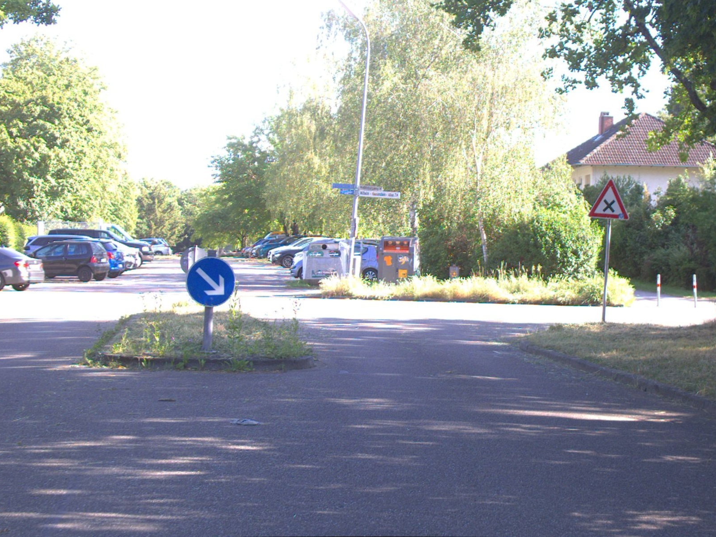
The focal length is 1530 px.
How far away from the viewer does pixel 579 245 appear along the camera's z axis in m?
50.3

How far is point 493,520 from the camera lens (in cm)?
870

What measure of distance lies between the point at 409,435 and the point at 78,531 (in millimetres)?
4558

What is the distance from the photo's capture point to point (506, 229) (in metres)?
53.1

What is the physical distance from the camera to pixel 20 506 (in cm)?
883

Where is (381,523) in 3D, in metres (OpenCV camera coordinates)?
(0.13, 1.41, 8.53)

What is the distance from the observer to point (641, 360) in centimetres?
2012

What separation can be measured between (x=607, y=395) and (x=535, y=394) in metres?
0.91

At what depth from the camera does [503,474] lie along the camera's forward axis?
10.4 metres

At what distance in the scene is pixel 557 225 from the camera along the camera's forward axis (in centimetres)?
5046

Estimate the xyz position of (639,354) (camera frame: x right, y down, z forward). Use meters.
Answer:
(3.84, 1.17, 20.93)

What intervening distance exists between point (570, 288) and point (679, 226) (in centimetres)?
1734

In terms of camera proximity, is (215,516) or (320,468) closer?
(215,516)

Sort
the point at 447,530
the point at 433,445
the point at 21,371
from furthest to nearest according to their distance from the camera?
the point at 21,371, the point at 433,445, the point at 447,530

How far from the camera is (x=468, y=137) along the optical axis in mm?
51050

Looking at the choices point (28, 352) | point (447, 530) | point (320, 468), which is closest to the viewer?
point (447, 530)

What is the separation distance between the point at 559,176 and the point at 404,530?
47.2 m

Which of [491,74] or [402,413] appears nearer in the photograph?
[402,413]

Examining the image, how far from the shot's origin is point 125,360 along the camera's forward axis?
1791 centimetres

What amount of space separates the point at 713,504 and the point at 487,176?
42481mm

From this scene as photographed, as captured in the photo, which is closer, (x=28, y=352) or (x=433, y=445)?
(x=433, y=445)

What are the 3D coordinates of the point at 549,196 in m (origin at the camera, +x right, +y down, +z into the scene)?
(6.74, -2.52, 54.00)

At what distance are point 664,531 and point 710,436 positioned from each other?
16.0 ft
